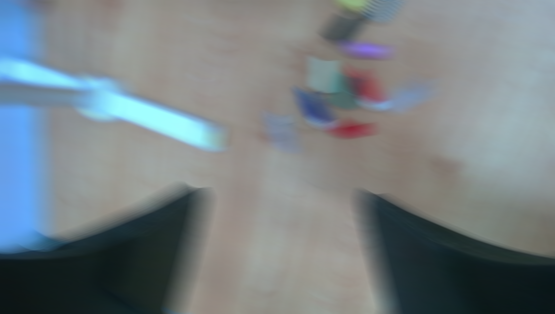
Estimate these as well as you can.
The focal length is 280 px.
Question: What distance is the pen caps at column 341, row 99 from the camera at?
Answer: 27 centimeters

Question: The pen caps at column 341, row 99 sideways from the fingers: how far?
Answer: 5 centimeters to the right

